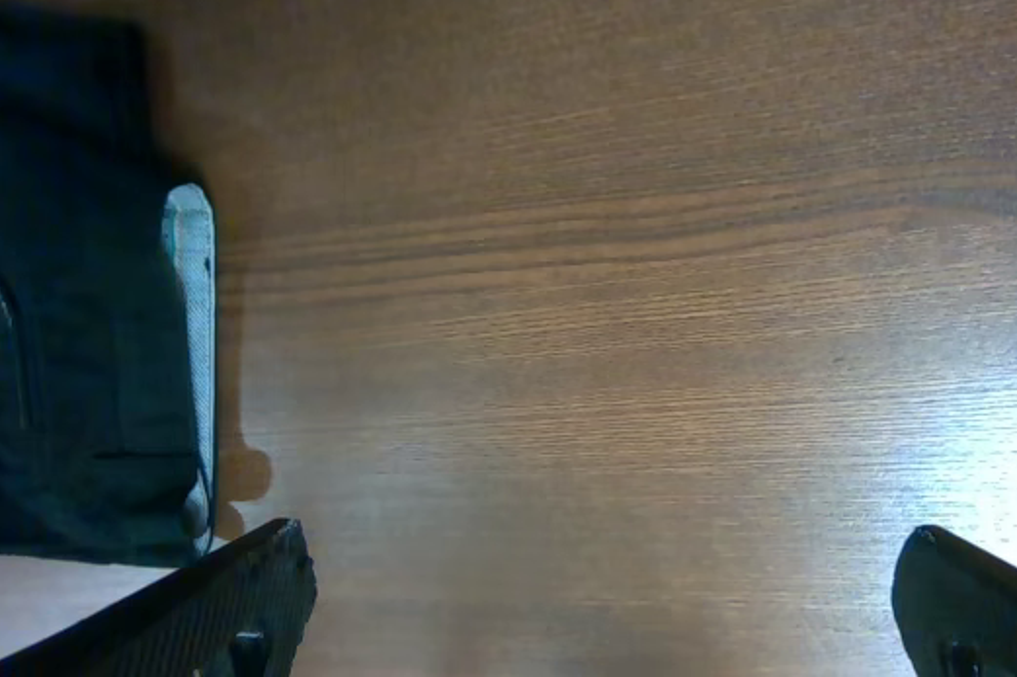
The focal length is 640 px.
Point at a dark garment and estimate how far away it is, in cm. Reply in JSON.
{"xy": [90, 436], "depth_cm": 34.8}
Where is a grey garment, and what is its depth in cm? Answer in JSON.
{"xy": [186, 215], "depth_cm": 32.5}
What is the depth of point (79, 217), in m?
0.324
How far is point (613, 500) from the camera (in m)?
0.322
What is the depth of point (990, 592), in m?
0.073
